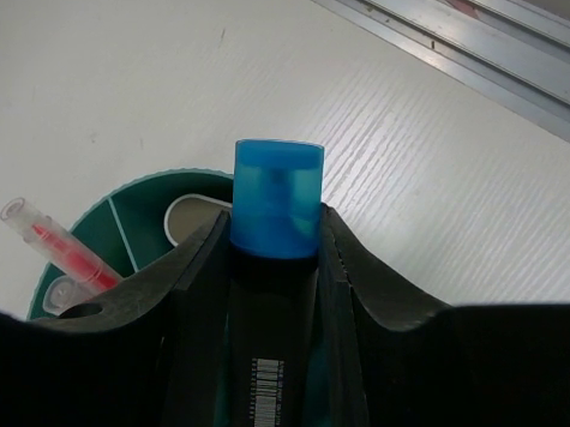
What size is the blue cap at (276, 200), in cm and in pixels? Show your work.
True size ≈ 3.3 cm
Opposite edges: (273, 258), (280, 141)
Size in the image = sqrt((280 - 273)^2 + (258 - 141)^2) = 117 px
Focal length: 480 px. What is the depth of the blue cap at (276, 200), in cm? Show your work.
Distance from the camera = focal length * true size / size in the image = 480 * 3.3 / 117 = 13.5 cm
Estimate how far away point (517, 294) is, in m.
0.232
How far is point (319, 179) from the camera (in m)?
0.136
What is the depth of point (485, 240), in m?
0.242
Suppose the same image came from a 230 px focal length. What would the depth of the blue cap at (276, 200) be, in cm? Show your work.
Distance from the camera = focal length * true size / size in the image = 230 * 3.3 / 117 = 6.5 cm
